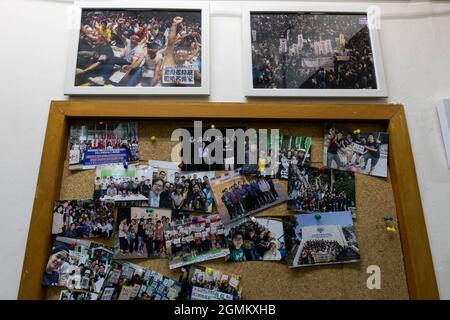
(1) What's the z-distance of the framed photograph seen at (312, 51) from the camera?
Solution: It's roughly 1127 mm from the lens.
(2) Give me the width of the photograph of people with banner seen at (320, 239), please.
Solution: Around 149 mm across.
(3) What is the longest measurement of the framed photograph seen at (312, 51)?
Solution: Somewhere around 322 mm.
